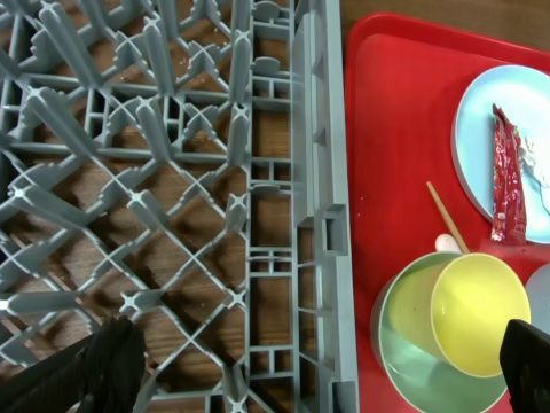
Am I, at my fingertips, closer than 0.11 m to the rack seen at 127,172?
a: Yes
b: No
b
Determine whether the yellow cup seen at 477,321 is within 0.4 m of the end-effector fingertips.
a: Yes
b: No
a
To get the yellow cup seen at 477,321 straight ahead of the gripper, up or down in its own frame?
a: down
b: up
a
